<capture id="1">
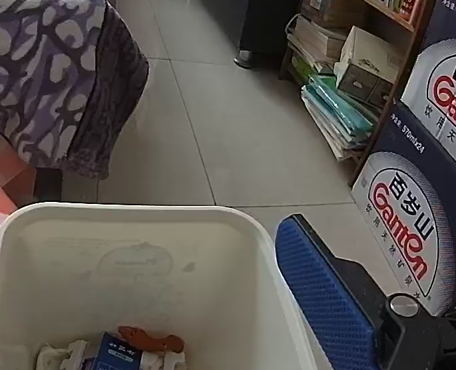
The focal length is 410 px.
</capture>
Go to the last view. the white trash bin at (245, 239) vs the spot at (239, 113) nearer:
The white trash bin at (245, 239)
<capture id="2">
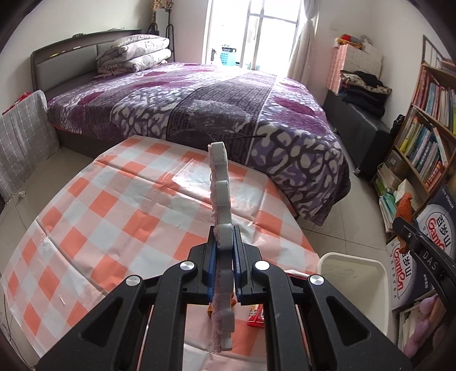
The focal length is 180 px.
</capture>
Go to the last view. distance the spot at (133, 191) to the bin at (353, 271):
55.1 cm
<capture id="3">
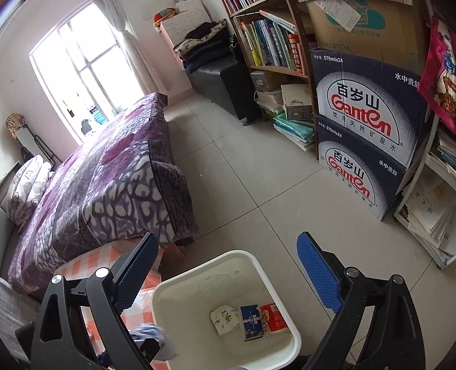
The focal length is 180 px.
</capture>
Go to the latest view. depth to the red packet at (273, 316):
37.3 cm
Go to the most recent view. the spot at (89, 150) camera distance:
97.3 cm
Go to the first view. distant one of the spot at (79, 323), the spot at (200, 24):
The spot at (200, 24)
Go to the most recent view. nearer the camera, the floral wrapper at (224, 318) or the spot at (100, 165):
The floral wrapper at (224, 318)
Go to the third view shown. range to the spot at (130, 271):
7.3 cm
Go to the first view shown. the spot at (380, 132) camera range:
79.6 cm
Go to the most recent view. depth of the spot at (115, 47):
150.9 cm
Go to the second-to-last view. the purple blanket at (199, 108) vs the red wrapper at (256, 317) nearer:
The red wrapper
